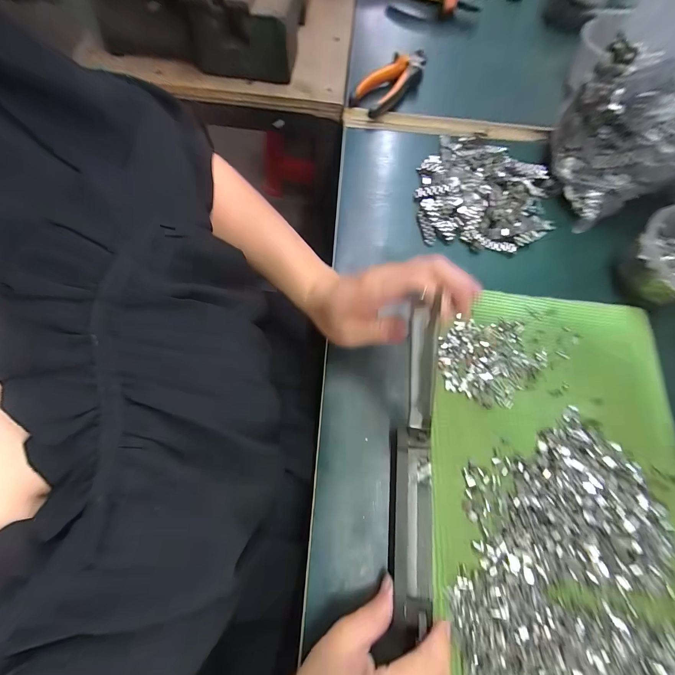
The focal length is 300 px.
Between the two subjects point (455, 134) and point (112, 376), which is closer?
point (112, 376)

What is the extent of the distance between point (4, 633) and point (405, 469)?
24.3 centimetres

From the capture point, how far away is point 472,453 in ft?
0.948

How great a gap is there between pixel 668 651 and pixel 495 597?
0.465 ft

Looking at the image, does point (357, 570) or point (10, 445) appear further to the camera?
point (357, 570)

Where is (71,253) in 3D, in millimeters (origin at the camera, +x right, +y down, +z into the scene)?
(-129, -40, 147)

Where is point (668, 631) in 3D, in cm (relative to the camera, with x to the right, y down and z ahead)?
(27.6, 24.5, 25.3)

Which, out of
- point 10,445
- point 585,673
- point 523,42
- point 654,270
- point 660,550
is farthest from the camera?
point 523,42

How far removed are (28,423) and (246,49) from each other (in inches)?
21.86

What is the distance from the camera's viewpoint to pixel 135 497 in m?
0.140

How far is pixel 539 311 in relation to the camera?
0.335 metres

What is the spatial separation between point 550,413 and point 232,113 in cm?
61.4

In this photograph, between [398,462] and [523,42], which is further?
[523,42]

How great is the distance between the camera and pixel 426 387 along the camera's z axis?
235 millimetres

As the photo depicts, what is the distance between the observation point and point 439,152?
0.415 metres

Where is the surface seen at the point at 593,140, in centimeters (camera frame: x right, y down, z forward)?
(29.5, -22.8, 34.9)

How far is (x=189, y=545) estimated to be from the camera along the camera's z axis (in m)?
0.143

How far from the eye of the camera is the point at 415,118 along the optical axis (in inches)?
17.06

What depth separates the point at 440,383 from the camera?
30.3 cm

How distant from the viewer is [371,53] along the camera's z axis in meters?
0.567

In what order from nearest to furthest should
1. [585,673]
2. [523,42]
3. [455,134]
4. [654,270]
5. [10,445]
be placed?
[10,445]
[585,673]
[654,270]
[455,134]
[523,42]

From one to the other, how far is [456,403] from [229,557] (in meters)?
0.230

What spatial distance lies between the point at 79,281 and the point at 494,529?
348 millimetres
